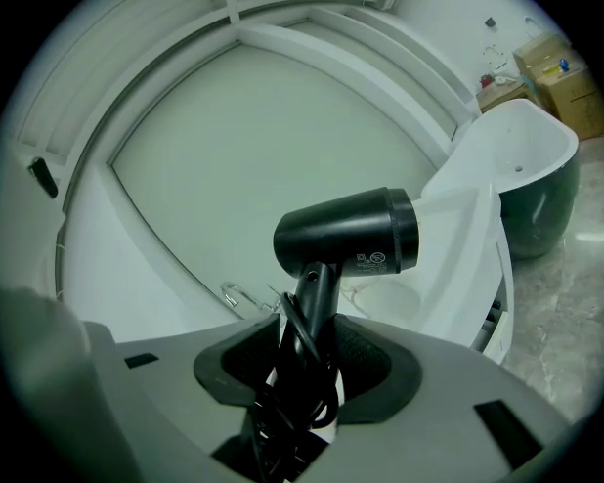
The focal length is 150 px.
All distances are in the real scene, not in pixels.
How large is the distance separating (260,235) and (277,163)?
37.1cm

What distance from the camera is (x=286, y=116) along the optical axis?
2.268ft

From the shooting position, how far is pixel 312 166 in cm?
70.8

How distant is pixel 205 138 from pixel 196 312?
0.917m

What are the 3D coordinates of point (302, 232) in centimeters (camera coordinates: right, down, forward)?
(0.0, -0.8, 12.1)

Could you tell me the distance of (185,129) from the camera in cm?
64.6

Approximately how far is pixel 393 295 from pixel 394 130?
1088 mm

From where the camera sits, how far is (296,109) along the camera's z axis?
0.694 m

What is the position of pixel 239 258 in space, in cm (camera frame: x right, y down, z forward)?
(-30.3, 8.4, 69.0)

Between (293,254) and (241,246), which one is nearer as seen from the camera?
(293,254)

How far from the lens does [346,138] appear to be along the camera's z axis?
719 millimetres

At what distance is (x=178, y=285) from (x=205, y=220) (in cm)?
34.9

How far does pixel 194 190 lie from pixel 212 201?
5.30 inches

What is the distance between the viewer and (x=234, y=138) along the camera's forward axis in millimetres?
673

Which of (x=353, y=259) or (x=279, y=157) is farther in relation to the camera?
(x=279, y=157)

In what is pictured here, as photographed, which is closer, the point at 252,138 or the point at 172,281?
the point at 172,281

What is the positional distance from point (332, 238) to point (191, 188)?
0.875 metres

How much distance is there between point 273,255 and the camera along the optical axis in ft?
2.298

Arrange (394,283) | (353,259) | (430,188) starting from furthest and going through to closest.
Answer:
1. (430,188)
2. (394,283)
3. (353,259)

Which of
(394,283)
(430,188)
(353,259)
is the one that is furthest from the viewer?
(430,188)

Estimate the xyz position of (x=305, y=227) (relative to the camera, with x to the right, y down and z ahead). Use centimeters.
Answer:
(0.3, -1.2, 12.1)

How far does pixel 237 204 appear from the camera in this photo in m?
0.684

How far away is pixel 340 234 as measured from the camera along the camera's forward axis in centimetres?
11.1
